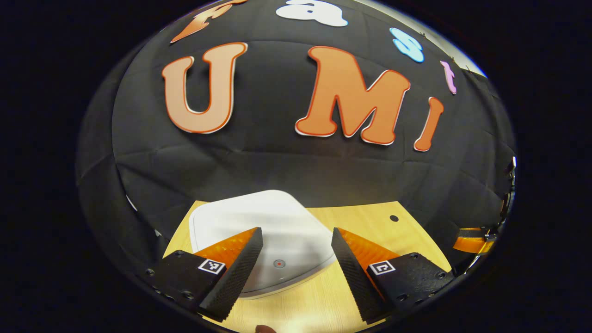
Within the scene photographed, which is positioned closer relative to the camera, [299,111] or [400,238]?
[299,111]

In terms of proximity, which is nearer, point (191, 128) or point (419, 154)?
point (191, 128)

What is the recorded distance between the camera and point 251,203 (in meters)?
0.306

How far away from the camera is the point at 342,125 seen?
0.421 m

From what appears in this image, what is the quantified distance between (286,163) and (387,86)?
0.460 meters

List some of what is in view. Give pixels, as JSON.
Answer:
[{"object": "white desktop garbage bin", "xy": [280, 225]}]

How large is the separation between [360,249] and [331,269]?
45.2cm

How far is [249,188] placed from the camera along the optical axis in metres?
0.550

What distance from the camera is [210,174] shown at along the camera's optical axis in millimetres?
494

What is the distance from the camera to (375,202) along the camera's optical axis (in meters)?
0.734

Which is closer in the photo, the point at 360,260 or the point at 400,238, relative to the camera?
the point at 360,260

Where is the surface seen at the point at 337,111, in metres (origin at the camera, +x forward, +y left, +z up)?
(0.393, -0.124, 0.200)

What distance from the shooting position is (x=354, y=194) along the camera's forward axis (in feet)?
2.160

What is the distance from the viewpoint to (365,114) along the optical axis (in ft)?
1.318

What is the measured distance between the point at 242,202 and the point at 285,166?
23.8 cm

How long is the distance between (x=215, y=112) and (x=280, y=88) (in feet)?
0.634

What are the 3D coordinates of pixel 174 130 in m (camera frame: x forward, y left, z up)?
(0.357, 0.409, 0.158)

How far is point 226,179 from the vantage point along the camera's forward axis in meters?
0.515
